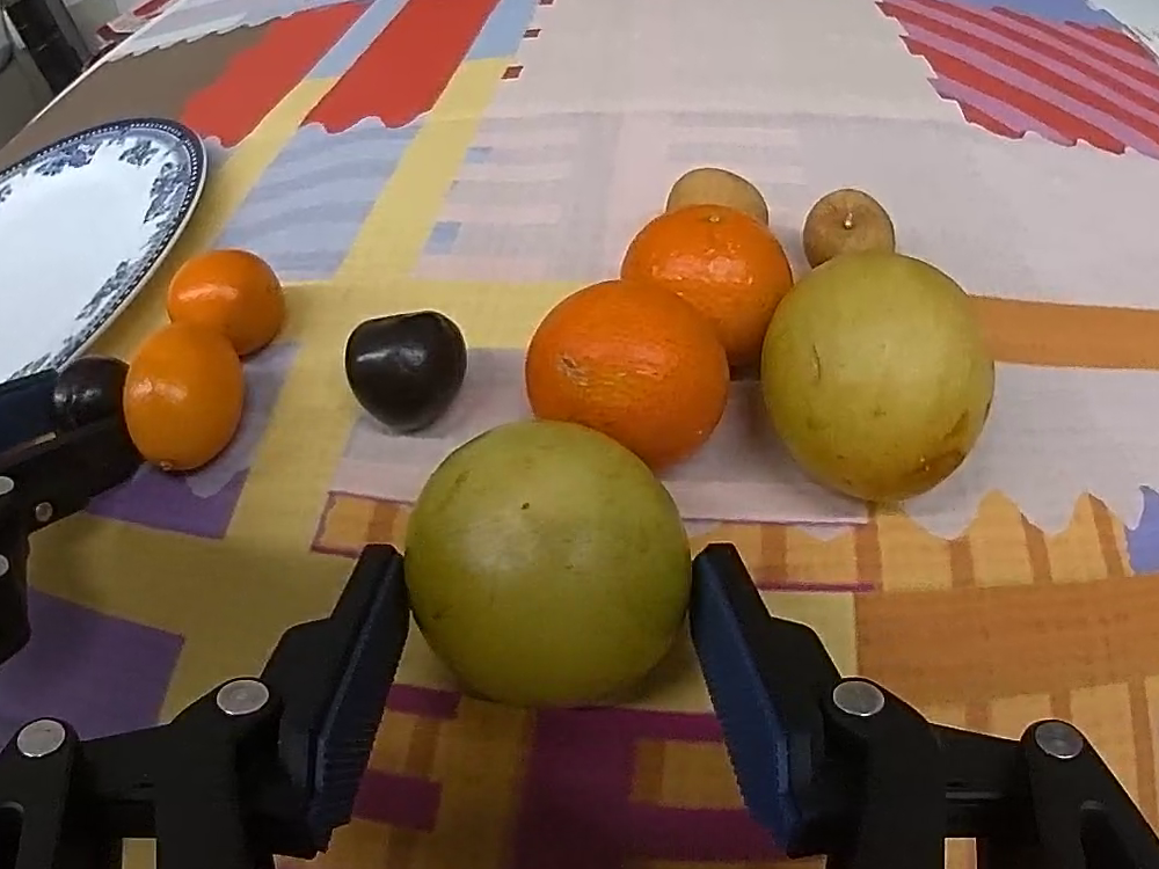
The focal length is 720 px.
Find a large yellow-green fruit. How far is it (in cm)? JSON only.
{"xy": [547, 562], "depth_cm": 9.7}
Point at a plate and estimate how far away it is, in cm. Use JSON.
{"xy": [31, 264], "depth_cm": 24.1}
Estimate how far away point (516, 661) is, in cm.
9.9
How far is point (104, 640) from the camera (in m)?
0.135
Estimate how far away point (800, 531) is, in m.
0.139
